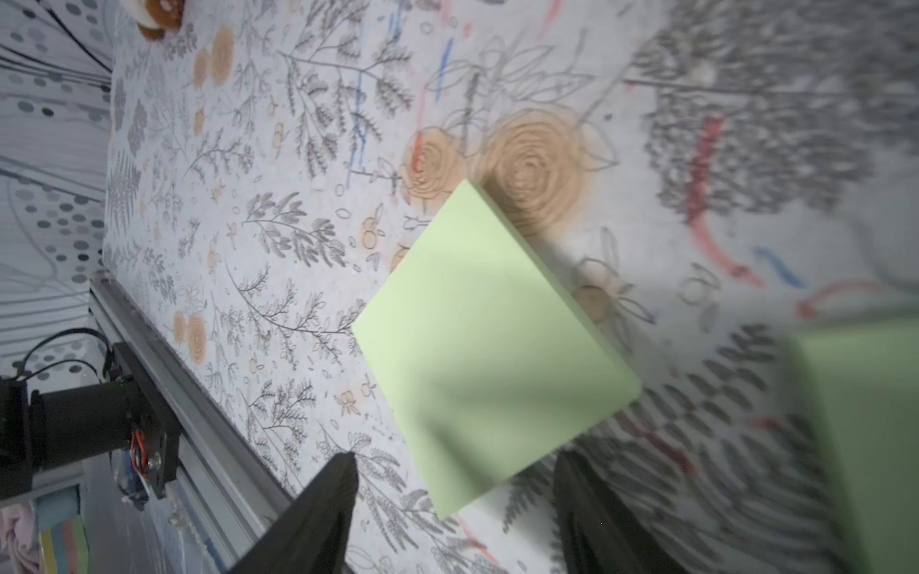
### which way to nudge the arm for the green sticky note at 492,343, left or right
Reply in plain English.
right

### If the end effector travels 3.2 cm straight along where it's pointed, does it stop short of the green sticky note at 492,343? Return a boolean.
false

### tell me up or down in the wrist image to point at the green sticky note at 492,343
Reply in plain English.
Head up to aim at the green sticky note at 492,343.

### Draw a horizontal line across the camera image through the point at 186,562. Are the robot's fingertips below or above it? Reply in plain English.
The robot's fingertips appear above the point at 186,562 in the camera image.

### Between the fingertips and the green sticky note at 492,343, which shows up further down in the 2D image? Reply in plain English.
The fingertips are further down in the 2D image.

